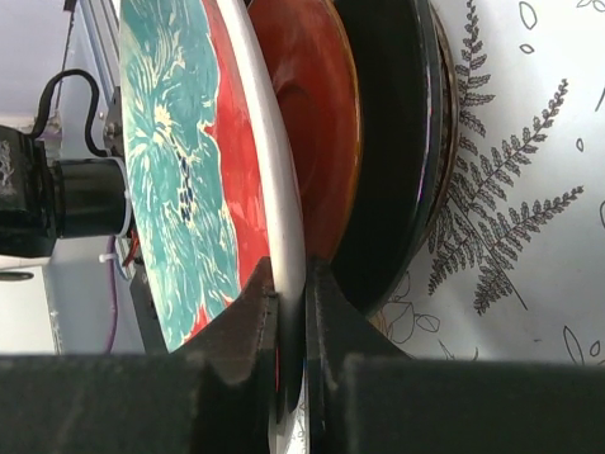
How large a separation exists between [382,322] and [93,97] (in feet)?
1.317

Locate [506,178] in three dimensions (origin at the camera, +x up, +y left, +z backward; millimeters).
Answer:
(14, -59, -144)

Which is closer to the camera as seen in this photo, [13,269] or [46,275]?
[13,269]

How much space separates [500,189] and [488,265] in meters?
0.023

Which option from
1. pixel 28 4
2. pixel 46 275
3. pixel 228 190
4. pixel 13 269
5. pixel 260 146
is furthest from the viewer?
pixel 46 275

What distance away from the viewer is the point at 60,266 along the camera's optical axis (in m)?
0.732

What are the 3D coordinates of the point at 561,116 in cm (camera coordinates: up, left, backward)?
(2.9, -6.8, -13.0)

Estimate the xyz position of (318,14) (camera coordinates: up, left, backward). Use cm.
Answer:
(6.6, -0.5, -15.1)

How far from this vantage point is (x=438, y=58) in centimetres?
11.7

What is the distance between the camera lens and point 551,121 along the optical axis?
13.2 centimetres

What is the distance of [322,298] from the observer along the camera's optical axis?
0.349 feet

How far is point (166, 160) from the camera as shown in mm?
259

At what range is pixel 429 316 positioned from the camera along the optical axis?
0.172m

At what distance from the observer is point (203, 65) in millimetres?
182

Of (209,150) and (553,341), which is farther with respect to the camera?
(209,150)

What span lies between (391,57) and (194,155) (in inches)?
4.70

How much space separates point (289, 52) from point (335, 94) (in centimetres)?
4.2

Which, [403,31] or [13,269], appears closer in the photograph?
[403,31]

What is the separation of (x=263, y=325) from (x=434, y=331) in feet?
0.316

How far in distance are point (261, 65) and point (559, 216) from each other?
88mm

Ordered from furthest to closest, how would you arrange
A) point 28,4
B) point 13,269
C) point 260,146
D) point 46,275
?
1. point 46,275
2. point 13,269
3. point 28,4
4. point 260,146

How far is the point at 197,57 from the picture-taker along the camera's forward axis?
0.188 meters

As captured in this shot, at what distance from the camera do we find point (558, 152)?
0.431ft
